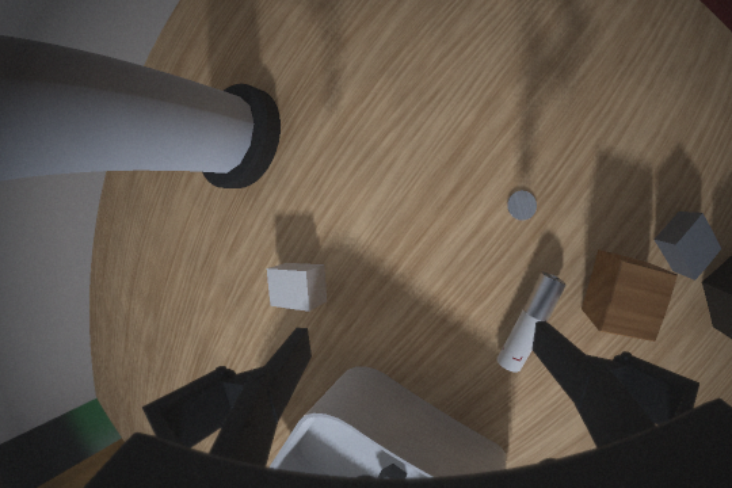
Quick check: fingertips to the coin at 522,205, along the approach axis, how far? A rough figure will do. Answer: 5 centimeters
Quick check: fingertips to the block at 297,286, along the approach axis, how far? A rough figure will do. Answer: 7 centimeters
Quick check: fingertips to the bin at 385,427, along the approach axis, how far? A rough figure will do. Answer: 2 centimeters
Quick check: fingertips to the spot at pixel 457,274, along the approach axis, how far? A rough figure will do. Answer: 7 centimeters
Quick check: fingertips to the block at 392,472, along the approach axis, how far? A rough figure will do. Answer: 6 centimeters
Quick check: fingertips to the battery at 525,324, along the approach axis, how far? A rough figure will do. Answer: 4 centimeters
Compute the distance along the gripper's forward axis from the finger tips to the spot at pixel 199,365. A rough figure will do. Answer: 14 centimeters
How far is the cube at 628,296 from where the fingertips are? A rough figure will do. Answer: 11 centimeters
